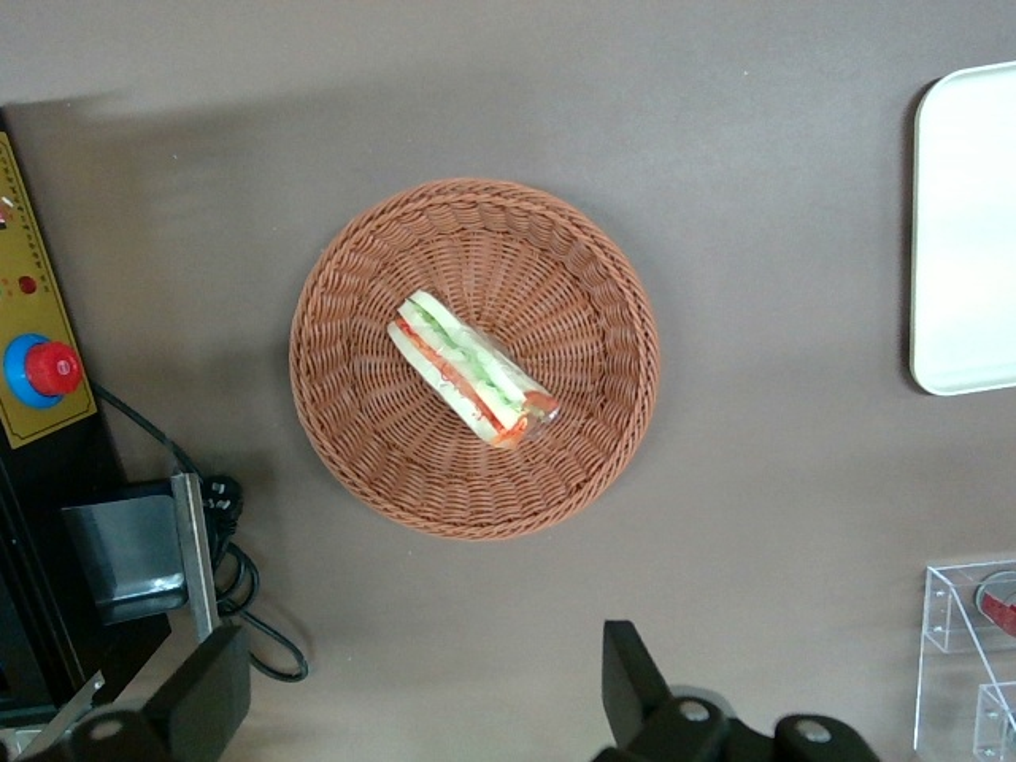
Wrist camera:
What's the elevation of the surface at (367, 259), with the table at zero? 3.3cm
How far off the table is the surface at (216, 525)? 4.0cm
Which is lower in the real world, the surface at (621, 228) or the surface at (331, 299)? the surface at (621, 228)
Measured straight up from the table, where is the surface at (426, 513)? 4.7cm
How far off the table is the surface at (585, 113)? 0.0cm
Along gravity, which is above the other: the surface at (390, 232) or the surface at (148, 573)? the surface at (148, 573)
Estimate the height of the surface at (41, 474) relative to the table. 10.1cm
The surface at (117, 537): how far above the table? 8.2cm
